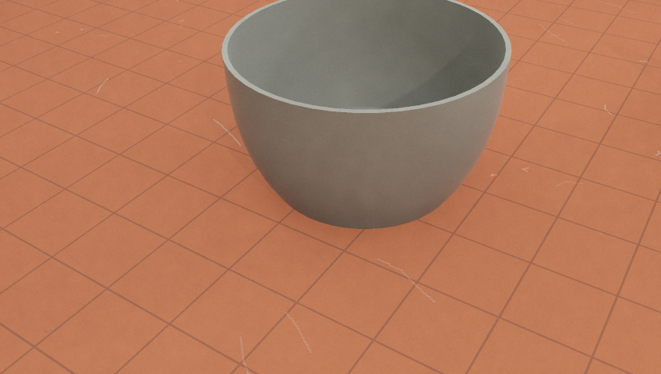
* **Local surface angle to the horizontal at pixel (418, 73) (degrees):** 76°
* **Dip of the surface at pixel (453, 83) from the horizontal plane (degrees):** 76°
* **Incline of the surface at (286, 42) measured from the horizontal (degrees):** 85°
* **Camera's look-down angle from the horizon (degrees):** 37°
